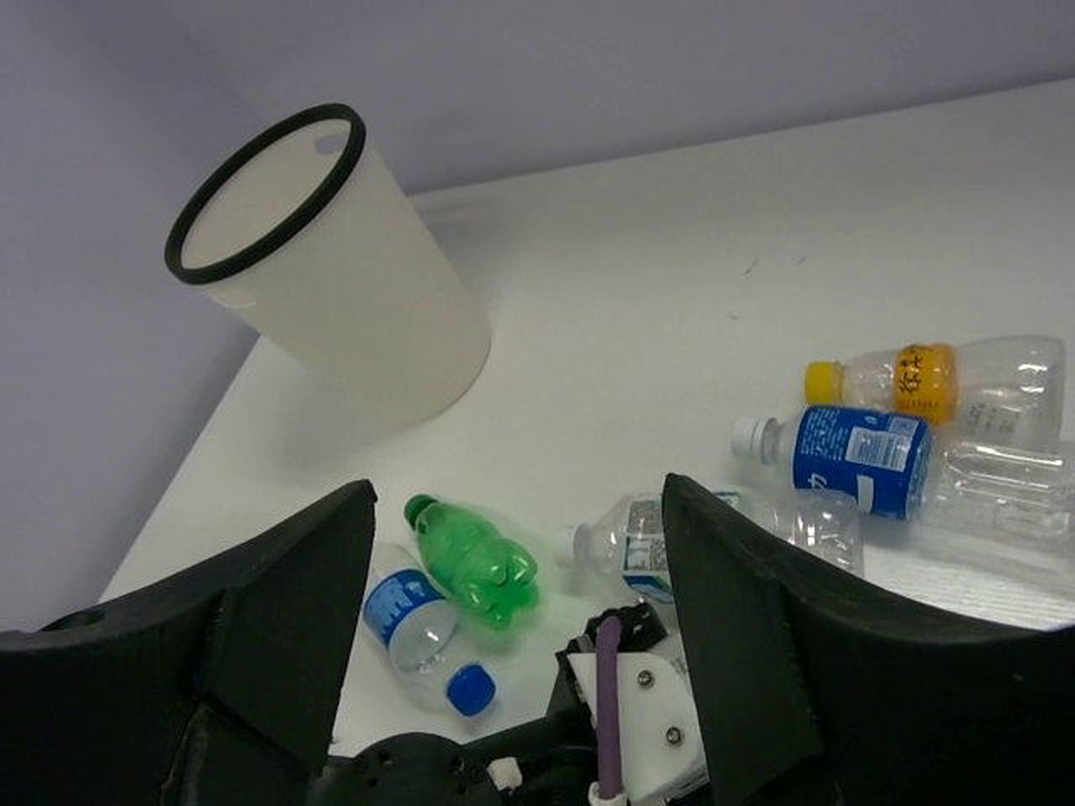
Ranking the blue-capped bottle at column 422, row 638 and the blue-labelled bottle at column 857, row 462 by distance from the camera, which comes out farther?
The blue-capped bottle is the farther one.

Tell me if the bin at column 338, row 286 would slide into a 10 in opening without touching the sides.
Yes.

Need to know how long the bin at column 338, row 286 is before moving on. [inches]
Somewhere around 11.4 in.

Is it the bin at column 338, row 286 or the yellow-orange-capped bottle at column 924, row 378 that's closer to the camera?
the yellow-orange-capped bottle

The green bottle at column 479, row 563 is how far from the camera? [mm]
About 453 mm from the camera.

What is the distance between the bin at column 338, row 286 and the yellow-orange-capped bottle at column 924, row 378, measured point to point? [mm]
Close to 408 mm.

